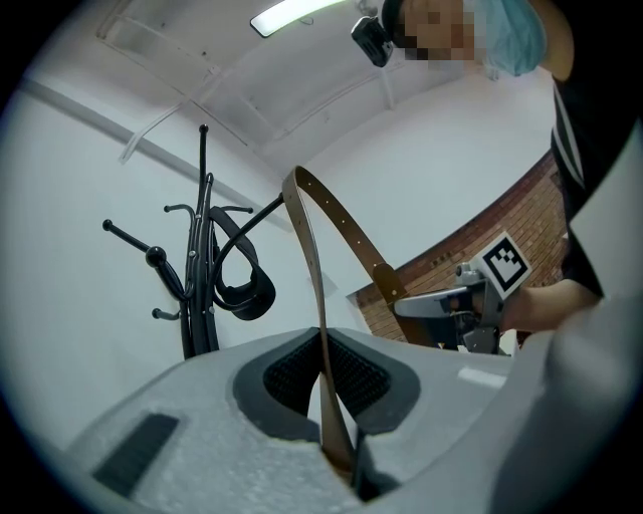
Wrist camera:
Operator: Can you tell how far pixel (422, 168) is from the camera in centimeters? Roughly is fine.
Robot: 118 cm.
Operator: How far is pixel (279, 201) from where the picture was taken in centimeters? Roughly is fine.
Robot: 27 cm.
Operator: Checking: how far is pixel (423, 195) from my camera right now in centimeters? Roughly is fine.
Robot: 113 cm.
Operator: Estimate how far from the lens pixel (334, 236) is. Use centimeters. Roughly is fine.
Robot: 138 cm.
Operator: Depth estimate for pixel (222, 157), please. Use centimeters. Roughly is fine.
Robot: 90 cm.
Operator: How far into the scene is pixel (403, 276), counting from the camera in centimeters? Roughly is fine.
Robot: 116 cm.
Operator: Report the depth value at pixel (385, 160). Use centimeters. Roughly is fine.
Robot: 138 cm.
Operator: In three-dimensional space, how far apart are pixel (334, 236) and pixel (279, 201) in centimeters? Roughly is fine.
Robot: 114 cm.
